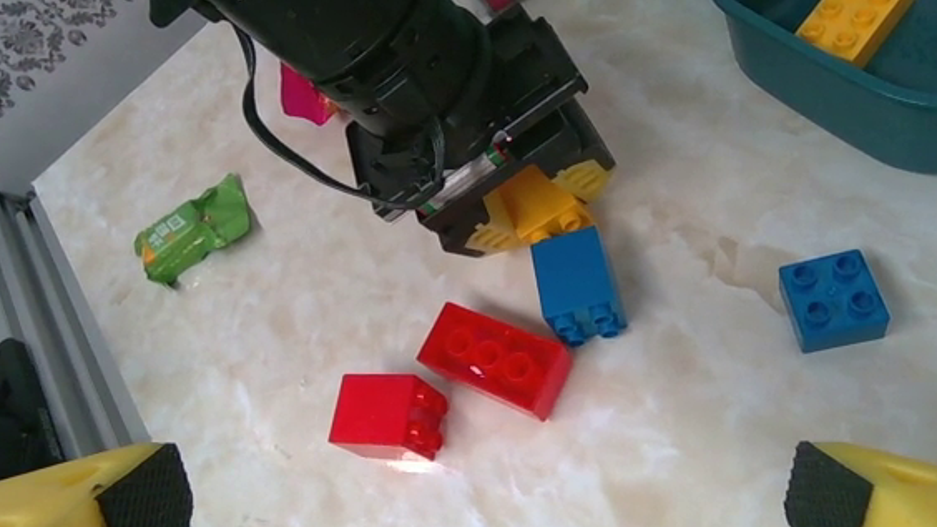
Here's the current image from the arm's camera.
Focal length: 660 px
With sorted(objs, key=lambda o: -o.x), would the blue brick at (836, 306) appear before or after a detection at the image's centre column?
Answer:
Before.
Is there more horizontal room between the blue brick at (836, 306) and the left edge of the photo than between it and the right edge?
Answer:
Yes.
